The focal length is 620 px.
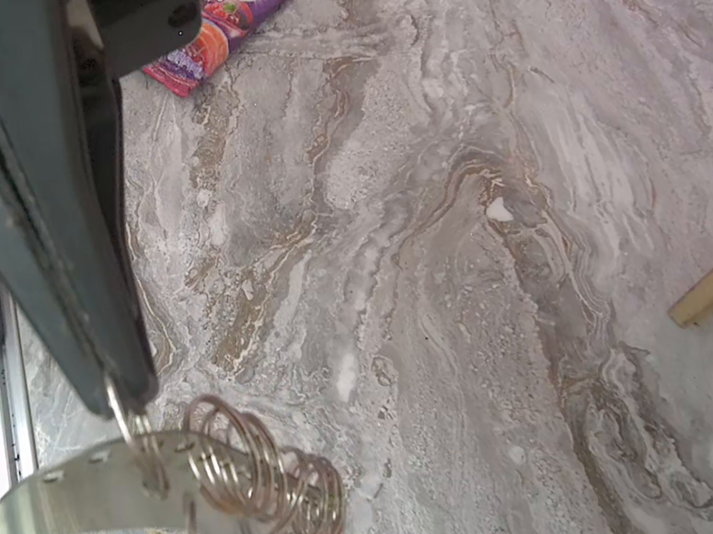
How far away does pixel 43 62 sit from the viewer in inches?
3.30

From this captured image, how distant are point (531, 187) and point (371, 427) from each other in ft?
0.75

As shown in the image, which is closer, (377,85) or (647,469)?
(647,469)

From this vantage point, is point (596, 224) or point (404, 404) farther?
point (596, 224)

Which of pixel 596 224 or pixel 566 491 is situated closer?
pixel 566 491

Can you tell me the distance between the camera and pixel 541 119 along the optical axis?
22.89 inches

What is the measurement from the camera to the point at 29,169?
0.276 ft

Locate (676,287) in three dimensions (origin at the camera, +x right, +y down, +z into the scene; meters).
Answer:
(0.214, 0.012, 0.514)

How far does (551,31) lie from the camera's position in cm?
63.2

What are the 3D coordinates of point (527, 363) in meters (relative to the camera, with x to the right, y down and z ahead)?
(0.110, 0.061, 0.475)

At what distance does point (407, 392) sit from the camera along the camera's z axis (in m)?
0.46

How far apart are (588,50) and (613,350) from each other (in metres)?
0.27

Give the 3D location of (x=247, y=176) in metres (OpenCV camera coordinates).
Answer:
(-0.094, -0.074, 0.528)

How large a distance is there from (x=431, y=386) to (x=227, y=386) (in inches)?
5.52

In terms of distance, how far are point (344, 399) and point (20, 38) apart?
38.5 centimetres

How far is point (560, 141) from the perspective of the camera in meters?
0.57

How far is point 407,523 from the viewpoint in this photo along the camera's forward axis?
1.363 feet

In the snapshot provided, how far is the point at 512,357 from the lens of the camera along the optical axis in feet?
1.56

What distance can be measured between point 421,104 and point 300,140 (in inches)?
4.41

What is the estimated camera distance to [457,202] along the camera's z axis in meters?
0.53

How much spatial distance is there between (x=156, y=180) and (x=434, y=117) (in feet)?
0.81

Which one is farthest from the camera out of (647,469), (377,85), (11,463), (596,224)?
(377,85)

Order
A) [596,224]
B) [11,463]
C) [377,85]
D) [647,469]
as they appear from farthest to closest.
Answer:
[377,85], [596,224], [647,469], [11,463]
